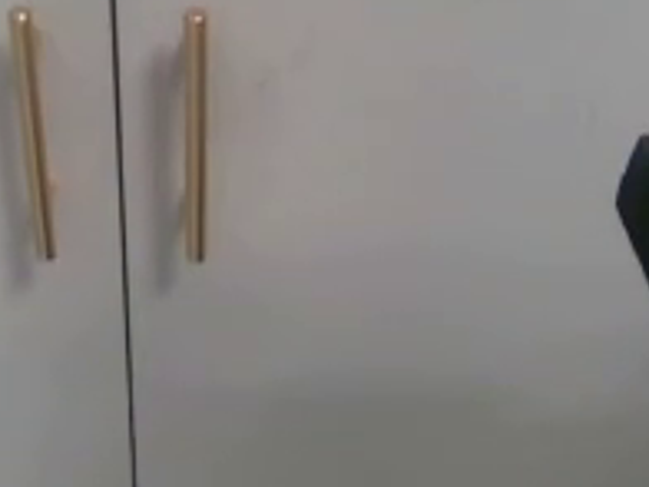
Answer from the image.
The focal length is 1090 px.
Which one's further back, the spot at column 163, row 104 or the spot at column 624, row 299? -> The spot at column 624, row 299.
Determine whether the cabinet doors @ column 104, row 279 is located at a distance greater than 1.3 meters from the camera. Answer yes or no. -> no
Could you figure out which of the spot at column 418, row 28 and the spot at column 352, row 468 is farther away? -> I think the spot at column 352, row 468.
